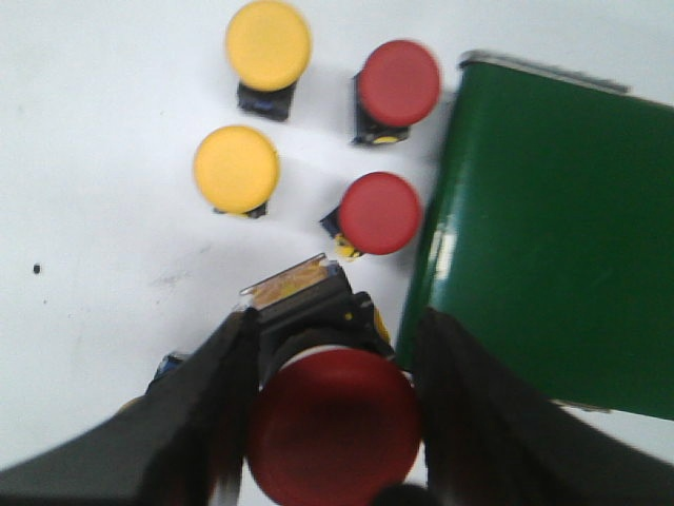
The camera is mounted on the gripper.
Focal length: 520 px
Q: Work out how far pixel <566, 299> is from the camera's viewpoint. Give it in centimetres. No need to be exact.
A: 25 cm.
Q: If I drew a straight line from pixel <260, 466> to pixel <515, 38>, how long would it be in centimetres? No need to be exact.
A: 29 cm.
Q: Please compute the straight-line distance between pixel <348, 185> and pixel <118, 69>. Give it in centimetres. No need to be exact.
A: 15 cm.
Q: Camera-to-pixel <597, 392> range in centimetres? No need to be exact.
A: 25 cm.
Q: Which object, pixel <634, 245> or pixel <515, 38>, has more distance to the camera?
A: Pixel <515, 38>.
